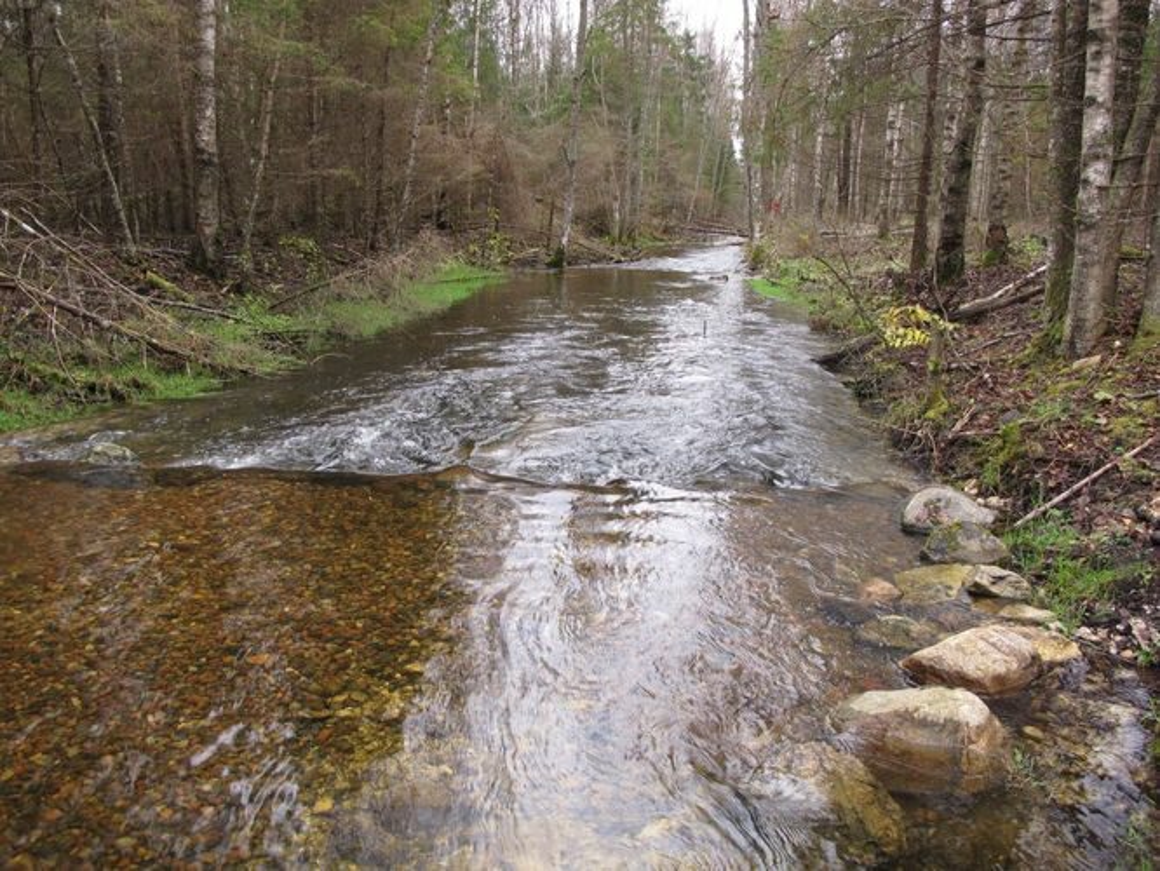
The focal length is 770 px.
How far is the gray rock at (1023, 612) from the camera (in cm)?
513.3
